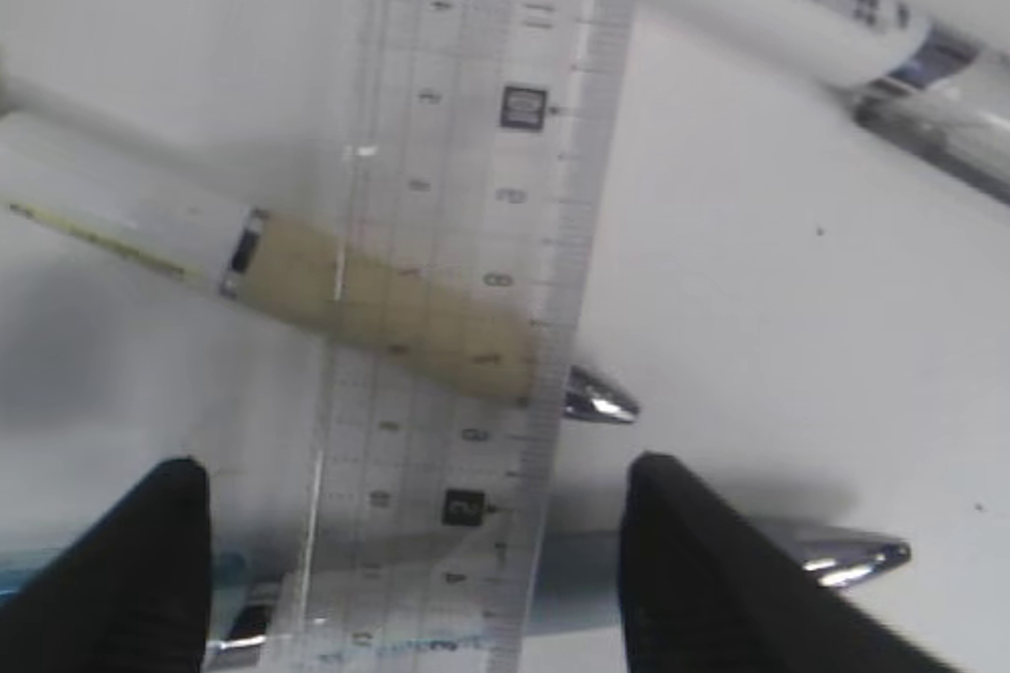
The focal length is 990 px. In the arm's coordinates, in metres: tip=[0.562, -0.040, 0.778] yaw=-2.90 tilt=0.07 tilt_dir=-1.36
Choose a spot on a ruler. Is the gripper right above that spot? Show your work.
Ruler: pixel (498, 17)
Going straight down, the gripper lands at: (415, 513)
Offset right in the image: about 0.009 m
Offset up in the image: about 0.061 m
Image right, in the arm's axes = (cos(yaw), sin(yaw)) = (cos(-2.90), sin(-2.90)) = (-0.971, -0.239)
Image up, in the arm's axes = (-sin(yaw), cos(yaw)) = (0.239, -0.971)
Move = offset right * image right + offset up * image up = 0.009 * (-0.971, -0.239) + 0.061 * (0.239, -0.971) = (0.006, -0.061) m
Goal = tip + move = (0.562, -0.040) + (0.006, -0.061) = (0.568, -0.101) m
Length of the move = sqrt(0.006^2 + (-0.061)^2) = 0.061 m
Lined up (within 0.02 m)? 0.061 >= 0.02, so no
